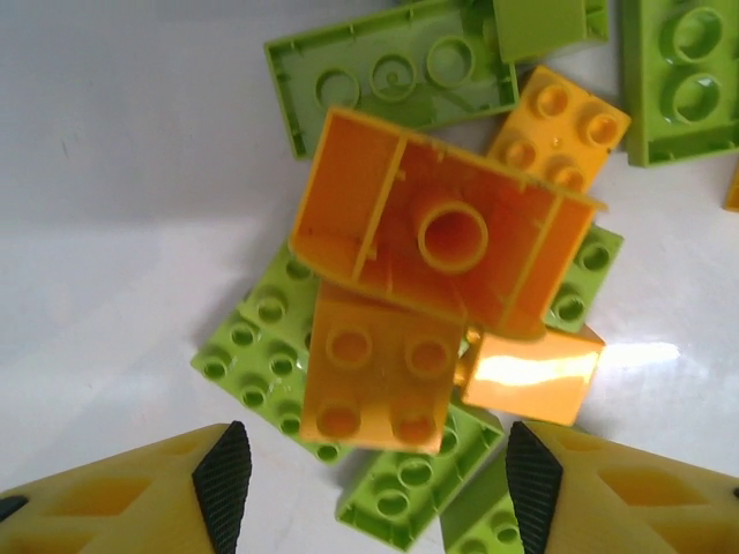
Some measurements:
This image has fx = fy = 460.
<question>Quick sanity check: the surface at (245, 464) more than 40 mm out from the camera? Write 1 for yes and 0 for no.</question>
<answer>1</answer>
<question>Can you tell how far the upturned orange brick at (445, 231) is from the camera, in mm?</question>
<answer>Roughly 94 mm</answer>
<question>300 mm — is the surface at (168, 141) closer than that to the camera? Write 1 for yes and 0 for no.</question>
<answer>1</answer>
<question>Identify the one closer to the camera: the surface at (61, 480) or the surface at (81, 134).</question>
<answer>The surface at (61, 480)</answer>
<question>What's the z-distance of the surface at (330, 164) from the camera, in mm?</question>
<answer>Roughly 96 mm</answer>
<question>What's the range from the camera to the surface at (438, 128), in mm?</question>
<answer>Roughly 134 mm</answer>
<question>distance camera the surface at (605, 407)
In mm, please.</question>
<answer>Roughly 165 mm</answer>
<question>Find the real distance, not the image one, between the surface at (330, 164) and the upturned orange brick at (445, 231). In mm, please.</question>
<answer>Roughly 28 mm</answer>
